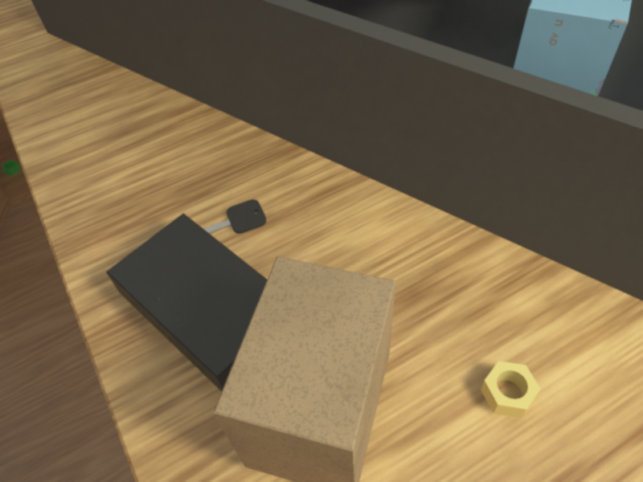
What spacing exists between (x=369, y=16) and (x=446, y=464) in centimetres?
42.0

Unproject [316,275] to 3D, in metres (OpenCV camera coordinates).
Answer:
(-0.003, 0.017, 0.279)

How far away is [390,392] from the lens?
32.7 centimetres

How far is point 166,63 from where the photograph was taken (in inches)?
18.96

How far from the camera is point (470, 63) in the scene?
0.31 meters

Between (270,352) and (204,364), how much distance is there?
0.08 metres

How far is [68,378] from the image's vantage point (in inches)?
48.72

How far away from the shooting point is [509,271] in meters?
0.37

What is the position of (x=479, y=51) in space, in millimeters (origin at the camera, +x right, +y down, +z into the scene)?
(141, -170, 509)

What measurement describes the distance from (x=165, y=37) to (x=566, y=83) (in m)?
0.31

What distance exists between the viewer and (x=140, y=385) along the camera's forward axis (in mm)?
339

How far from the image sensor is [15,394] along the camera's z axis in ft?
4.01

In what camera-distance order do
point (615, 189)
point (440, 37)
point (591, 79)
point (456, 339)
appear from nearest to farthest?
point (615, 189) < point (456, 339) < point (591, 79) < point (440, 37)

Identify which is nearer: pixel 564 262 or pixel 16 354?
pixel 564 262

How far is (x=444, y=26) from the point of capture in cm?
53.4

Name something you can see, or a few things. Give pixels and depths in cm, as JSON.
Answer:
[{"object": "key", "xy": [242, 218], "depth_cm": 40.8}]

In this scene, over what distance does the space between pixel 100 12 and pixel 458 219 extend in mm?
348

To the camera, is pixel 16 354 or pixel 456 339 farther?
pixel 16 354
